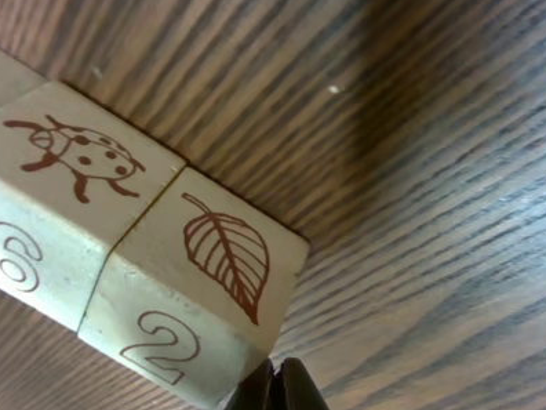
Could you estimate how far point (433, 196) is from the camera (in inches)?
3.31

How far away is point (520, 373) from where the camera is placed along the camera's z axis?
10.3 centimetres

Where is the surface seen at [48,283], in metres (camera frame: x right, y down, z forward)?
(-0.040, 0.014, 0.080)

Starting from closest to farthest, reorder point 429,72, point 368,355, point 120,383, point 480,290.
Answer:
1. point 429,72
2. point 480,290
3. point 368,355
4. point 120,383

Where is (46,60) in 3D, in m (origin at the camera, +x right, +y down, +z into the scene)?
(-0.046, -0.029, 0.091)

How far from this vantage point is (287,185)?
92 millimetres

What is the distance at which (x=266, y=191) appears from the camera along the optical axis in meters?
0.09

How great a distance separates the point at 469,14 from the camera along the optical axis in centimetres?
6.6

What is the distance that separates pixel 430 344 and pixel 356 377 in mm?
25

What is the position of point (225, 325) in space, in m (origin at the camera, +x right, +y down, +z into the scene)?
(-0.008, 0.020, 0.075)

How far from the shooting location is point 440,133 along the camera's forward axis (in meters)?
0.08

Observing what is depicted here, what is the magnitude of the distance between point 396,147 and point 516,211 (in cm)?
2.5

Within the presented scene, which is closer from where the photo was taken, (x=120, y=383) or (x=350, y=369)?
(x=350, y=369)

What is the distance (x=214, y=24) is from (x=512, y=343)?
91mm

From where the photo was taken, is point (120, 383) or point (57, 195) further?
point (120, 383)

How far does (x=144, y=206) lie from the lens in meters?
0.08

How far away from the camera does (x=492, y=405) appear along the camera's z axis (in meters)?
0.11

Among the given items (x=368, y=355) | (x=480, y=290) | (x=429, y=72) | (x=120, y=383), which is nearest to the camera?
(x=429, y=72)

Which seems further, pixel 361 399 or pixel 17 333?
pixel 17 333

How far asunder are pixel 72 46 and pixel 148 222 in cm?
3.9

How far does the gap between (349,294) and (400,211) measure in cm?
2.6

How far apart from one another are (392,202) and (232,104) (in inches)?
1.42

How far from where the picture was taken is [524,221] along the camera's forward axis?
82 millimetres
